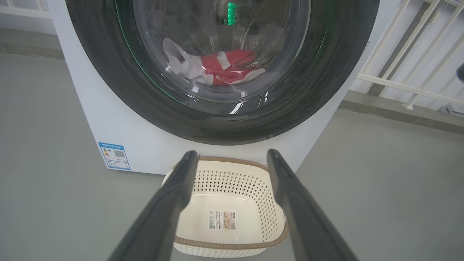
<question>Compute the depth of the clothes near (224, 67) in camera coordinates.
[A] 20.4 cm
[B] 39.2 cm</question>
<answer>B</answer>
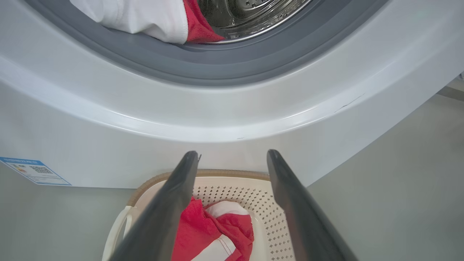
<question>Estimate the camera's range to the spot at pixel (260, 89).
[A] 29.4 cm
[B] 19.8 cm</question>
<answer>B</answer>
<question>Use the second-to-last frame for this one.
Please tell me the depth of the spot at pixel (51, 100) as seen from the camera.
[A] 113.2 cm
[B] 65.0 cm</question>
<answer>B</answer>
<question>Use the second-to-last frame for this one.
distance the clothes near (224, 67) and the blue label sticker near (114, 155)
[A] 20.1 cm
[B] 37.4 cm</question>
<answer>B</answer>
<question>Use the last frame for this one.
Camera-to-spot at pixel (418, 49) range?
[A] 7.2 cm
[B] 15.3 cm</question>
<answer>B</answer>
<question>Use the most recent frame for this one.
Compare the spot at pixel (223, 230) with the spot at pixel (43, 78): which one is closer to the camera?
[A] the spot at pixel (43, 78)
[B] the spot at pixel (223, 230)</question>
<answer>A</answer>
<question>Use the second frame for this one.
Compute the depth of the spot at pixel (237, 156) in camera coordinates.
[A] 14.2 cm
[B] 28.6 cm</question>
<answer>B</answer>
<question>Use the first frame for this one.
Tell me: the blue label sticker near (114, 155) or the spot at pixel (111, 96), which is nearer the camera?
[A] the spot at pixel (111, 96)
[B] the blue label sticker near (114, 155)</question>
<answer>A</answer>
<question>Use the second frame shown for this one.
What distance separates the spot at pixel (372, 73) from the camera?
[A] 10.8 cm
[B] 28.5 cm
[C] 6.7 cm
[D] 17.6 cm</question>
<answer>D</answer>
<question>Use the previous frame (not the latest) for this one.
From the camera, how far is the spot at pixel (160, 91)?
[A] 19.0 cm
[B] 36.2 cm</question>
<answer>B</answer>
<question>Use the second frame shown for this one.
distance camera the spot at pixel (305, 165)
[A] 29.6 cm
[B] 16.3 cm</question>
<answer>A</answer>
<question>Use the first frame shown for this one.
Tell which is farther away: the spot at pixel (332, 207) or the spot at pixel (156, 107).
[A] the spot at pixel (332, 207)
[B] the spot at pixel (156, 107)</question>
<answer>A</answer>
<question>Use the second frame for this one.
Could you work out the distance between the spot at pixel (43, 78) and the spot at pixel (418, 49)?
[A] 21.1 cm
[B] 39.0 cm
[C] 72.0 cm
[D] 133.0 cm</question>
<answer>B</answer>
